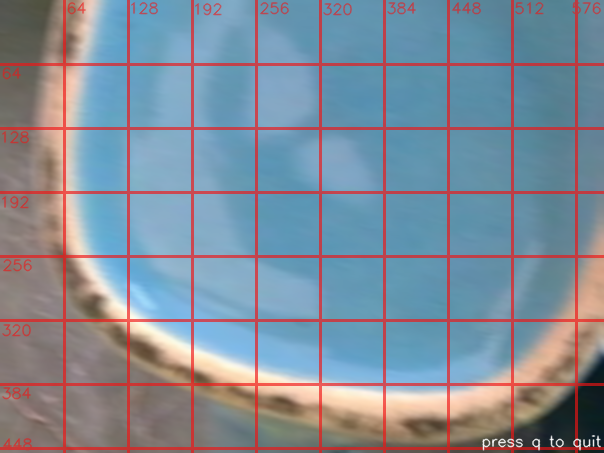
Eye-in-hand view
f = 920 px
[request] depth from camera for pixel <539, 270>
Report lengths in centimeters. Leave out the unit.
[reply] 7.1
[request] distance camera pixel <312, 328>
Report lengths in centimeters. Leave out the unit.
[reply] 7.5
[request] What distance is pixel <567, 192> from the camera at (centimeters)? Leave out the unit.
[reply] 7.0
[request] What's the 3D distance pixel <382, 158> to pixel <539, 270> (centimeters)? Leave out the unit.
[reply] 1.5
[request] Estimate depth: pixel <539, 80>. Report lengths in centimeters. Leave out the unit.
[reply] 6.9
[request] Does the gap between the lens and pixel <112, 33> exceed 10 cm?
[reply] no
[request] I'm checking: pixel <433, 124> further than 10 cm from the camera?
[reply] no
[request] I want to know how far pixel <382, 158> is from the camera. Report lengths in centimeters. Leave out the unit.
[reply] 7.2
